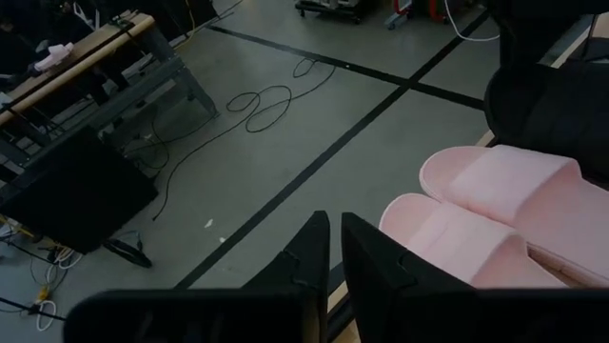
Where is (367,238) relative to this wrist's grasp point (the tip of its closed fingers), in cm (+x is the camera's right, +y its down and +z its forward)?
(0.6, -0.2, -2.8)

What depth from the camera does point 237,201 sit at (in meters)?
1.798

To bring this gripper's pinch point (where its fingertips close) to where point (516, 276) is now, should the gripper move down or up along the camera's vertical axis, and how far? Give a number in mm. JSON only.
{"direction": "down", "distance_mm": 68}

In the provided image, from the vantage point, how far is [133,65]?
9.119 feet

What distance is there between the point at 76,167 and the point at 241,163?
0.930 m

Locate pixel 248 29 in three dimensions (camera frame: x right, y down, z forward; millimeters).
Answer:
(-651, -1638, 3461)

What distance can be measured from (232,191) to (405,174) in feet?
3.293

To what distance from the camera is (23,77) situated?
2.051 m

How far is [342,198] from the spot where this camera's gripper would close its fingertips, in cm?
145.6

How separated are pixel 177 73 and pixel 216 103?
1.543 feet

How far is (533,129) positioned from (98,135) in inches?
86.74

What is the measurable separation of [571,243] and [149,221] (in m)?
2.115

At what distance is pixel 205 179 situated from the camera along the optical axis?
2.034m

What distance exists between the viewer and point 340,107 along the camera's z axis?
2020 millimetres

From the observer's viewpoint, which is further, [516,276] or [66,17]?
[66,17]

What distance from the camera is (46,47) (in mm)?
2086

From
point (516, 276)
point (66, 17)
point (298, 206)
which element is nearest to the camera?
point (516, 276)

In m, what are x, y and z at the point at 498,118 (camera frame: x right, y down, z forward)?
(0.226, -0.066, 0.360)

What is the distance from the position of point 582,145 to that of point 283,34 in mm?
3121

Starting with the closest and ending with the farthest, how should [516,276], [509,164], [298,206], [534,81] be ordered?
[516,276], [509,164], [534,81], [298,206]

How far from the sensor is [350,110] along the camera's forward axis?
77.34 inches

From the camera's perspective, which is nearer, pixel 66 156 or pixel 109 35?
pixel 66 156

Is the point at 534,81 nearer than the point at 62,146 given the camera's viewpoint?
Yes

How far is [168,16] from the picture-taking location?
141.34 inches

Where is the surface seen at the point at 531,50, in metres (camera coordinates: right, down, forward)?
(0.233, -0.128, 0.315)

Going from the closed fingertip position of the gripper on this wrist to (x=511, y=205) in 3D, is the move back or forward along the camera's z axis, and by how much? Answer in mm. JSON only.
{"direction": "forward", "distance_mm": 158}

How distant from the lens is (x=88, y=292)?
1.754 meters
